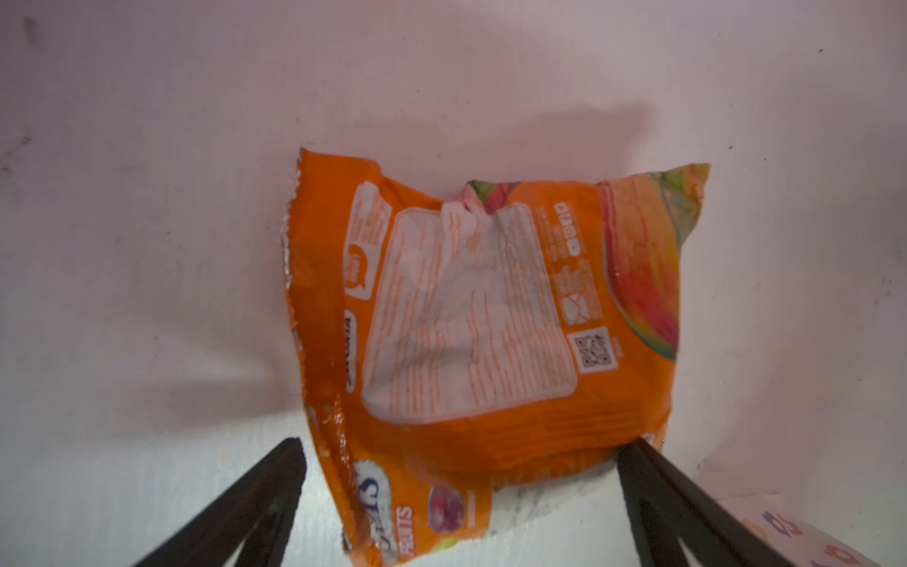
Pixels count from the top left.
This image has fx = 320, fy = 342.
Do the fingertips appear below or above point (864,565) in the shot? Above.
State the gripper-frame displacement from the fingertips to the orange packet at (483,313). 0.009 m to the right, 0.037 m up and 0.018 m forward.
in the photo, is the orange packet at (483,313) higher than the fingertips Yes.
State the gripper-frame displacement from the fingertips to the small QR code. 0.042 m to the right, 0.027 m up and 0.014 m forward.
